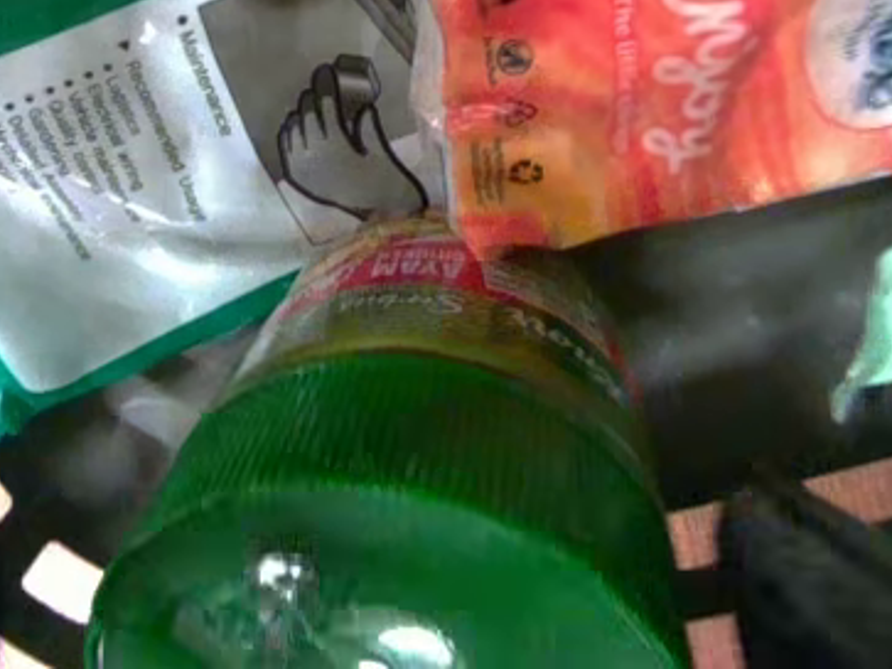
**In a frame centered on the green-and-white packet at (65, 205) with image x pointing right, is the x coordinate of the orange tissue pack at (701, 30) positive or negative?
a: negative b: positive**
b

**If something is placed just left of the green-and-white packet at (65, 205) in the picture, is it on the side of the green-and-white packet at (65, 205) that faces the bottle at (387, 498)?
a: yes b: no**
b

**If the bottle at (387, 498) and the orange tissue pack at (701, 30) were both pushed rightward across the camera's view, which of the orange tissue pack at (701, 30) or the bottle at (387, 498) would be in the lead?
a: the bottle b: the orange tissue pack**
b

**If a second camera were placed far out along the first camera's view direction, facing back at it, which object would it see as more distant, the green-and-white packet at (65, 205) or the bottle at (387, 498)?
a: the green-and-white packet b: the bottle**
b

